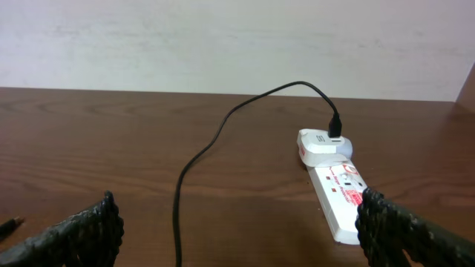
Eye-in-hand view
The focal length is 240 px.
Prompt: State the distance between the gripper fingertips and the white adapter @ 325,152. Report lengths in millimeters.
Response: 270 mm

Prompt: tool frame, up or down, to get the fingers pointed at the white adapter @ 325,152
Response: down

